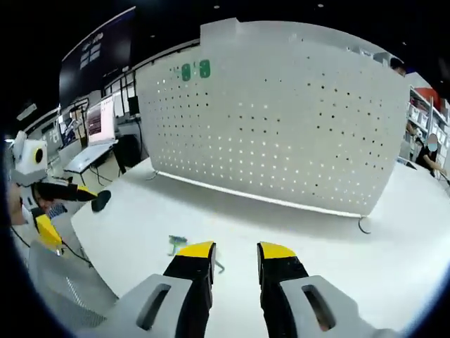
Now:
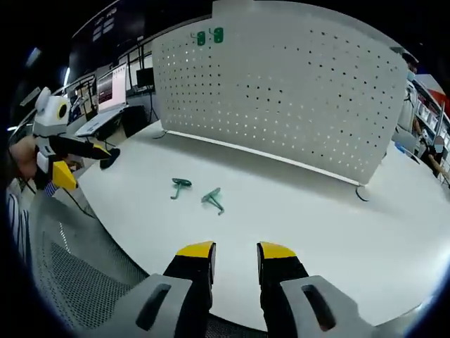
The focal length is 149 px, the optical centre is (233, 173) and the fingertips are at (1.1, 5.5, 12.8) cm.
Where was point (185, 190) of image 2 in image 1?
[180, 245]
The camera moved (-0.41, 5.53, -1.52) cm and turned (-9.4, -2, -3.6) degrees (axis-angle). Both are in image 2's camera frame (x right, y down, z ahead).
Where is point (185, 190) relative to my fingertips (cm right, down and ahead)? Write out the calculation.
Match in image 1: (180, 245)
Lens distortion: too large to triangulate
Depth ≈ 29.9 cm
Right of the camera ≈ -10.2 cm
Down from the camera ≈ 3.6 cm
From the fingertips = (right, down, depth) − fingertips = (-10.2, 3.6, 29.9) − (1.1, 5.5, 12.8) = (-11.3, -1.9, 17.1) cm
Would closing now pinch that exact spot? no
